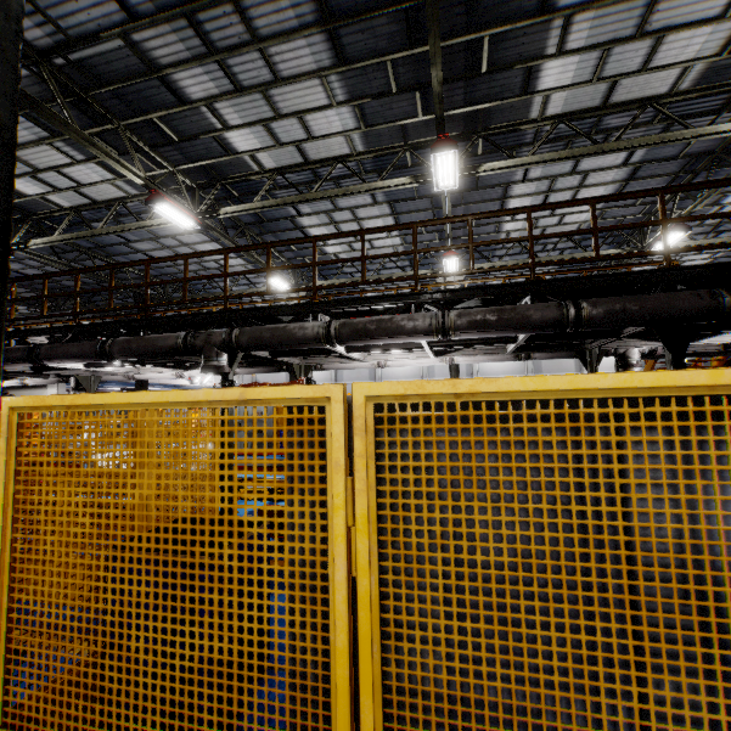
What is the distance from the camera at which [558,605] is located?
56.5 inches

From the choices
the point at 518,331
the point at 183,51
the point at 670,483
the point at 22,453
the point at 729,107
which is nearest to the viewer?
the point at 670,483

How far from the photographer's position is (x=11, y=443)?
2096 millimetres

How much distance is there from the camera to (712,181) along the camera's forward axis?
6.27 meters

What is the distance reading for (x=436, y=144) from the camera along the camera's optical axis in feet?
28.6

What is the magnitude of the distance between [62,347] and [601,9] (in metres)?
12.5

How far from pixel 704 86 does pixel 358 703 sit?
43.6 ft

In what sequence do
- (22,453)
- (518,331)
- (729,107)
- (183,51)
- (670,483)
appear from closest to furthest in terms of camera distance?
1. (670,483)
2. (22,453)
3. (518,331)
4. (183,51)
5. (729,107)

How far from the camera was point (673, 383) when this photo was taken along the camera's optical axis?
1.39 meters

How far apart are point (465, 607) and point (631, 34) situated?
10.8 m

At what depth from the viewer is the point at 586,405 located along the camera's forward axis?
1.56 meters

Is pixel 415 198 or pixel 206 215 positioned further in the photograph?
pixel 415 198

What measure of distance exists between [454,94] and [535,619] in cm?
1050

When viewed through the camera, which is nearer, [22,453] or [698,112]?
[22,453]

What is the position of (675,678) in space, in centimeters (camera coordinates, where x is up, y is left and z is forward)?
(-106, -105, 133)

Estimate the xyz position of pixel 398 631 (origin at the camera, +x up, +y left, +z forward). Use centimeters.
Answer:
(-107, -13, 155)

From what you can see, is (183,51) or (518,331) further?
(183,51)

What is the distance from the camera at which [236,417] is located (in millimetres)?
1805

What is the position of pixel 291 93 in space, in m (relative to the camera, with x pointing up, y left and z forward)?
(6.14, 1.68, 8.80)

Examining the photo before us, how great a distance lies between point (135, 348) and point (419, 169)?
9331 millimetres

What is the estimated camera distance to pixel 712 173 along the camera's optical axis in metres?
12.7

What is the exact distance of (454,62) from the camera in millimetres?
8189

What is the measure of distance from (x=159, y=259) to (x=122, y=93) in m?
3.79
